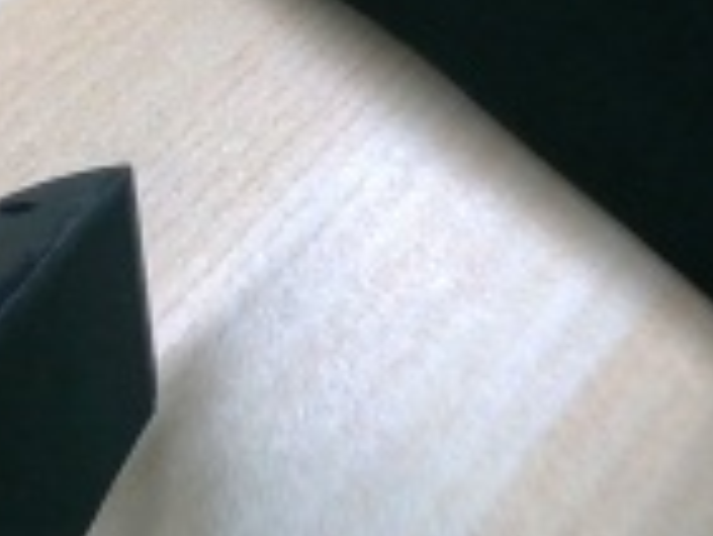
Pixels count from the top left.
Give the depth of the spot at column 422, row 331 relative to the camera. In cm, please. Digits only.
12.0

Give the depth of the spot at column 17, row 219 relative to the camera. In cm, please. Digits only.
8.7

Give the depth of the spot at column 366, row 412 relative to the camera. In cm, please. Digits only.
11.7

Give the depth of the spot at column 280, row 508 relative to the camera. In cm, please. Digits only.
11.3

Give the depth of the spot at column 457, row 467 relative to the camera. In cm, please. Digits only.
11.4

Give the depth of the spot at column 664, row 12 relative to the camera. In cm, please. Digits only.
12.7

